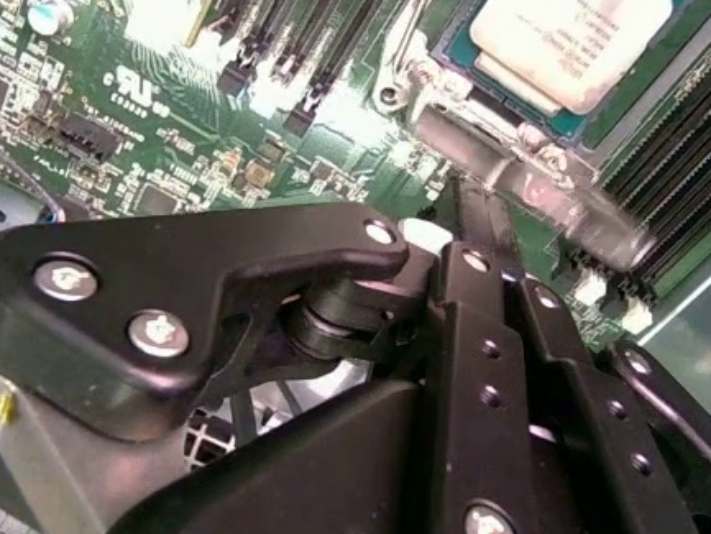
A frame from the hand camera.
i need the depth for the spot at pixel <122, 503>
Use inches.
I'd say 2.7 inches.

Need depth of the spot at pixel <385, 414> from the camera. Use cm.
I'd estimate 8.5 centimetres.

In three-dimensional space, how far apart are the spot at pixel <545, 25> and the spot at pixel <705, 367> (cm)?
The distance is about 11.4 centimetres.

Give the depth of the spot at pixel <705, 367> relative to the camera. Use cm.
Roughly 19.2 centimetres.

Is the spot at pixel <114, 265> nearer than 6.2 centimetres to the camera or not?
nope

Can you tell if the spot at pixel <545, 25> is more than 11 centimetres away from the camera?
yep

